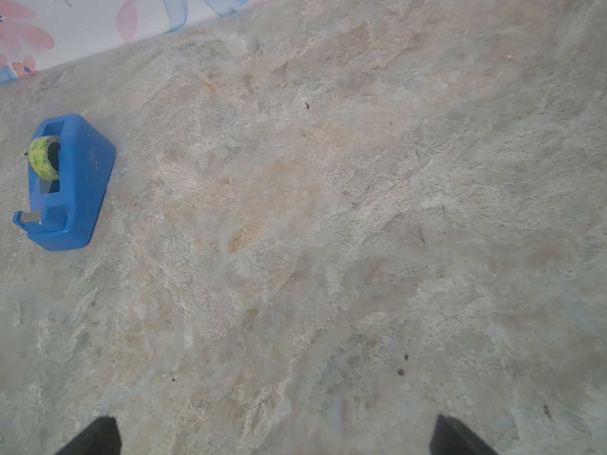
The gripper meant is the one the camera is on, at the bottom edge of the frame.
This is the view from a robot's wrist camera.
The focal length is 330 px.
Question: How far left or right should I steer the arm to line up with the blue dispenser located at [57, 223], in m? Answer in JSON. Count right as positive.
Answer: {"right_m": -0.200}

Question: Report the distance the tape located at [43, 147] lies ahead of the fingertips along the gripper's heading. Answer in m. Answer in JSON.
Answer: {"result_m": 0.237}

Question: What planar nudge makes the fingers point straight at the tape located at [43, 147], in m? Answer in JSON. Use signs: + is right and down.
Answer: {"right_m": -0.215, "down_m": -0.031}

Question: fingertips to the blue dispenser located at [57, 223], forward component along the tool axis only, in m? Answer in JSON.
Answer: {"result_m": 0.205}

